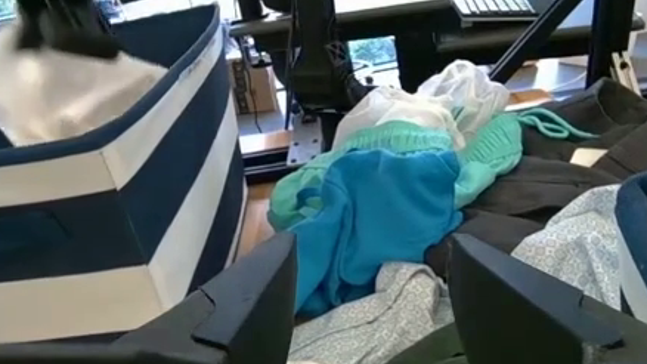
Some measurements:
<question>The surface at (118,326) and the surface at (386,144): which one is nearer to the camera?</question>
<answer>The surface at (118,326).</answer>
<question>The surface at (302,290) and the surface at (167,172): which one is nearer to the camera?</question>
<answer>The surface at (167,172).</answer>
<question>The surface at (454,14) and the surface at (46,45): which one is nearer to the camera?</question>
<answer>The surface at (46,45).</answer>
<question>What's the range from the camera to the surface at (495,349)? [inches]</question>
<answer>3.2 in.</answer>
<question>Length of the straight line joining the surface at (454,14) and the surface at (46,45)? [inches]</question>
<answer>29.8 in.</answer>
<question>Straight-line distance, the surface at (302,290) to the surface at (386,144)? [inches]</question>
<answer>7.0 in.</answer>
